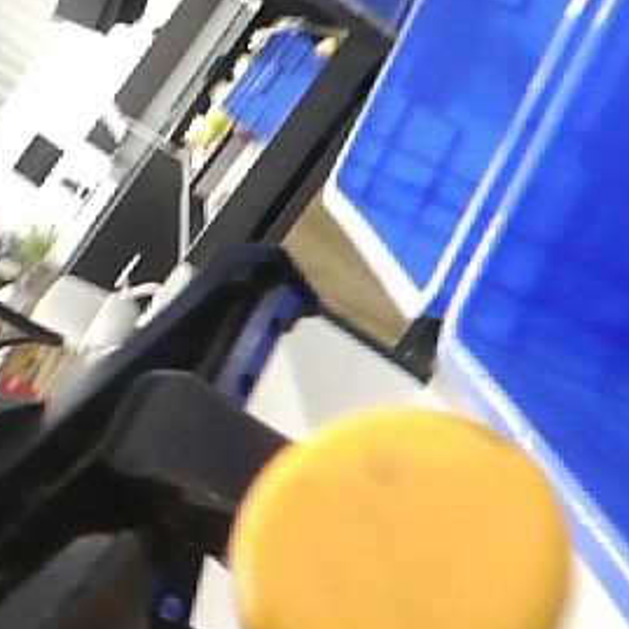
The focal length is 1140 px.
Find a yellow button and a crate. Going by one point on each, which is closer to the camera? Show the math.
Yellow button: at (401, 541), depth ≈ 12.2 cm
Crate: at (422, 171), depth ≈ 100.2 cm
Compare the depths: 12.2 < 100.2
Closer: yellow button
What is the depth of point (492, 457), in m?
0.12
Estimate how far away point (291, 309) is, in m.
0.25
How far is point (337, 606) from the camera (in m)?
0.12
